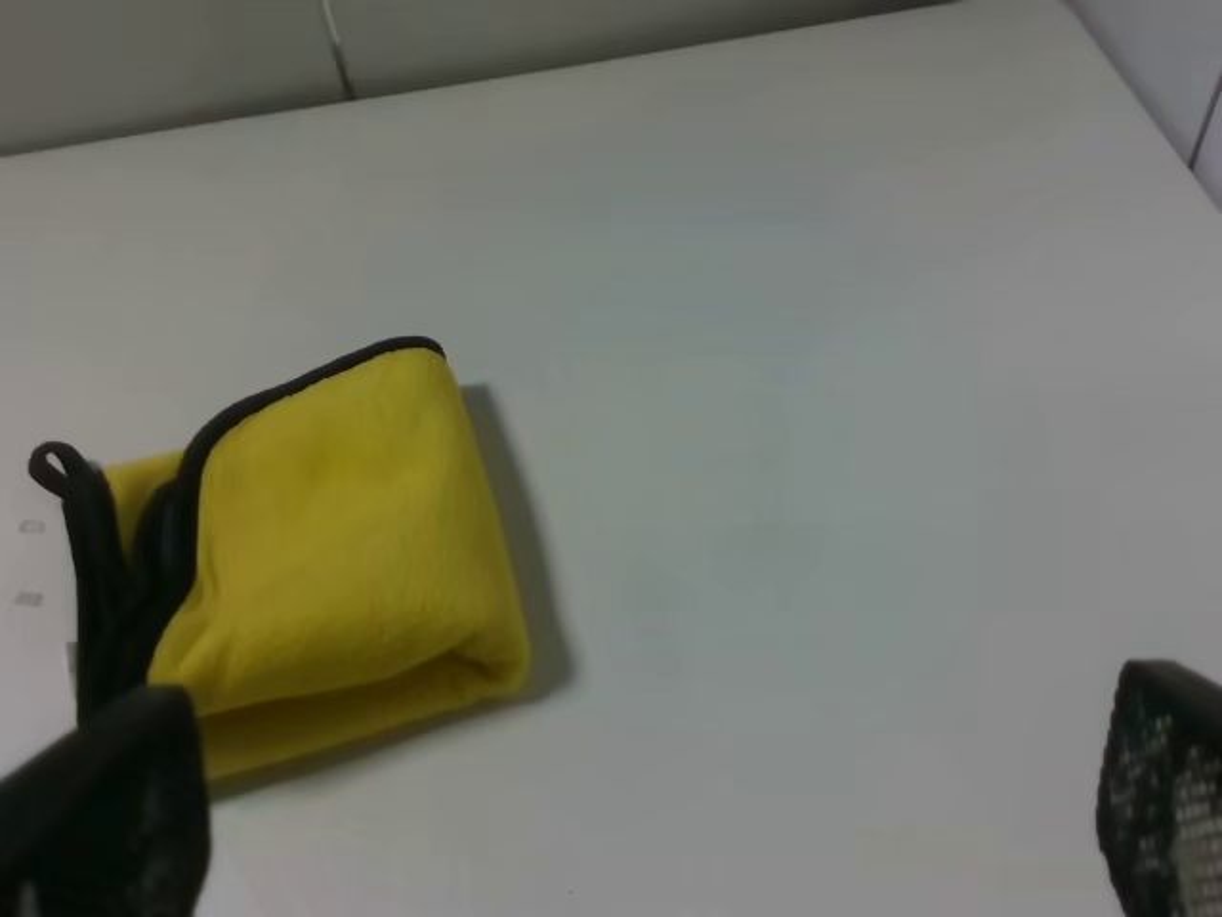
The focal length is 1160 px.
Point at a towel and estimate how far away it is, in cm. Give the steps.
Location: (302, 568)
Opposite edges: (79, 627), (492, 504)
Apparent size = √((492 - 79)² + (627 - 504)²) = 431 px
Physical size ≈ 15.6 cm
Distance from the camera = focal length × physical size / apparent size = 1160 × 15.6 / 431 = 42.0 cm
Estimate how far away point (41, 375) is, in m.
0.56
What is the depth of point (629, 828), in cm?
39.7
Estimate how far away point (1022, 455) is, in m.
0.49
